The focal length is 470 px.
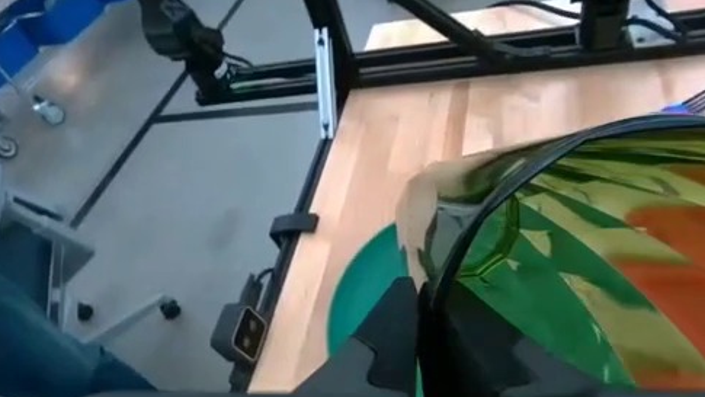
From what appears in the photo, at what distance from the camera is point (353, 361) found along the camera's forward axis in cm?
6.6

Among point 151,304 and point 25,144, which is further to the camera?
point 25,144

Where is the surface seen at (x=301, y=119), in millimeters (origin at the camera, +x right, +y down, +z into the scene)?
(-238, -370, 2266)

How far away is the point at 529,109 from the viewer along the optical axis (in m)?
0.59

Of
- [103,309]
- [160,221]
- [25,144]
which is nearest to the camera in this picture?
[103,309]

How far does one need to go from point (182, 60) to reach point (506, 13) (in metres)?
0.51

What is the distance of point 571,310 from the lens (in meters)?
0.14

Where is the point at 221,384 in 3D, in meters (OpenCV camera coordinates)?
(-0.398, 0.569, 1.437)

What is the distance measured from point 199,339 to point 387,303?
1631 mm

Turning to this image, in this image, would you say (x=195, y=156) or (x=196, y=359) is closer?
(x=196, y=359)

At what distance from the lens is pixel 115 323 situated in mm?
1580

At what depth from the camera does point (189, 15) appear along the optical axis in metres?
0.71

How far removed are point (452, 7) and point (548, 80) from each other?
2166 mm

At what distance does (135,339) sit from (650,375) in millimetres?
1784

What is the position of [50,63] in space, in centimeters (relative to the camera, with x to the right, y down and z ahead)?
(-207.4, -92.7, 332.6)

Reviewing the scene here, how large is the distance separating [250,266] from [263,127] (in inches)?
32.80

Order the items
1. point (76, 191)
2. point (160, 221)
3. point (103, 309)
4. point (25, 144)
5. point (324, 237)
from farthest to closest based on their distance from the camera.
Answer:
point (25, 144), point (76, 191), point (160, 221), point (103, 309), point (324, 237)

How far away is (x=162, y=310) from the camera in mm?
1655

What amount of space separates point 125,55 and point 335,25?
10.536ft

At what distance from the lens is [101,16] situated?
3.41 meters

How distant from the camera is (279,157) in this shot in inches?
83.33

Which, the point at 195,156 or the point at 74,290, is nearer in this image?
the point at 74,290

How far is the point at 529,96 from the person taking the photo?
60.8 centimetres
